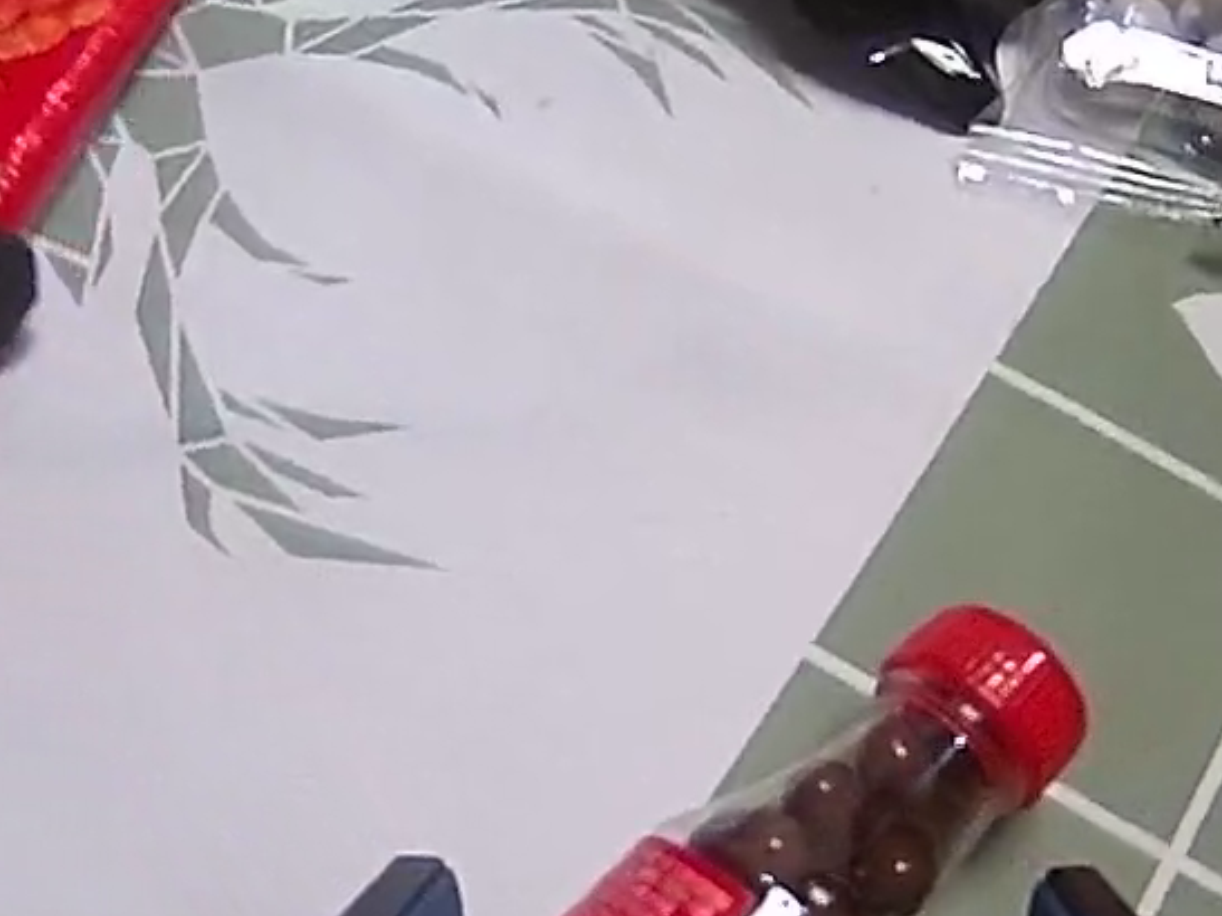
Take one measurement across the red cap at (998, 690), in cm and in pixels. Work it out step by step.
Physical size ≈ 2.1 cm
Endpoints: (923, 623), (1073, 756)
Size in the image = sqrt((1073 - 923)^2 + (756 - 623)^2) = 200 px
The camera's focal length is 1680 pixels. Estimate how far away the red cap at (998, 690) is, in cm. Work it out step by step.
Depth = focal length * physical size / size in the image = 1680 * 2.1 / 200 = 17.6 cm
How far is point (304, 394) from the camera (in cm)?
20.1
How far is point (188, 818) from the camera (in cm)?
17.4
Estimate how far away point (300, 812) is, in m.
0.176
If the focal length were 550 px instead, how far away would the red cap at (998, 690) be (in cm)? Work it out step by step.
Depth = focal length * physical size / size in the image = 550 * 2.1 / 200 = 5.8 cm
